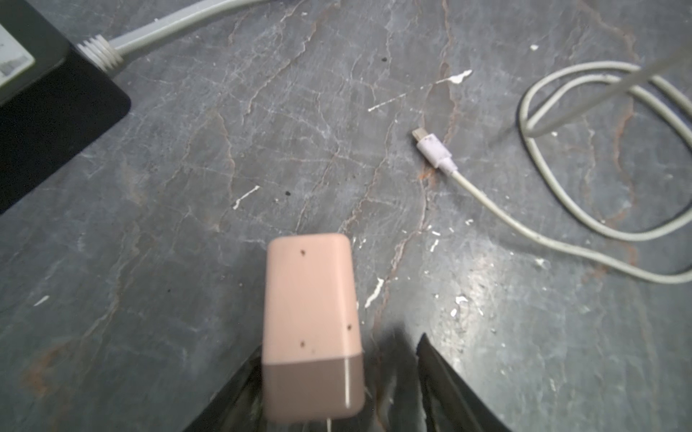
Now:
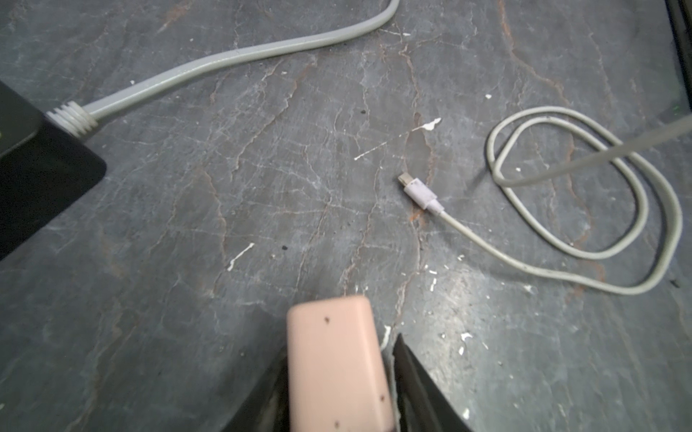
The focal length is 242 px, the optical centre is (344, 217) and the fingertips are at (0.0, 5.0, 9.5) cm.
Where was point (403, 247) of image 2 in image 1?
[407, 204]
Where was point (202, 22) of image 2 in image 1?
out of view
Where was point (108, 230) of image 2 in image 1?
[131, 162]
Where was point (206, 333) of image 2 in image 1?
[210, 262]
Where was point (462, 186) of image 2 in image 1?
[484, 148]
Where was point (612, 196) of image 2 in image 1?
[669, 173]
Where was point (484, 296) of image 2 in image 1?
[488, 264]
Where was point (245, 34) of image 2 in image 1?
out of view
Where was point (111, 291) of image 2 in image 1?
[131, 216]
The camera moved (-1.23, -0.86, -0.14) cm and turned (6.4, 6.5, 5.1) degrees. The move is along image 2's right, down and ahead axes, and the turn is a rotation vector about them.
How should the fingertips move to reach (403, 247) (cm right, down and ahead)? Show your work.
Same point in image 1: (407, 204)
Lens distortion: small
With the camera's turn undone = (407, 204) rotated by (-6.4, -6.5, -5.1) degrees = (378, 227)
Shift in x = 378 - 403 = -25 px
Pixels from centre = 378 - 344 = 34 px
Depth = (focal length × move right - pixels from centre × move ahead) / shift = (242 × (-1.23) - 34 × (-0.14)) / (-25) = (-297.66 - (-4.76)) / (-25) = -292.9 / (-25) = 11.7 cm
Right of the camera ≈ 2.9 cm
Down from the camera ≈ 1.3 cm
Offset = (right, down, depth) - fingertips = (2.9, 1.3, 11.7) - (0.0, 5.0, 9.5) = (2.9, -3.7, 2.2) cm
Between the fingers? no
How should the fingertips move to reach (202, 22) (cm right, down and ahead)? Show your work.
Same point in image 1: out of view, so can't triangulate
Depth ≈ 16.8 cm
Right of the camera ≈ -9.8 cm
Down from the camera ≈ -12.7 cm
Offset = (right, down, depth) - fingertips = (-9.8, -12.7, 16.8) - (0.0, 5.0, 9.5) = (-9.8, -17.7, 7.3) cm
Between the fingers? no
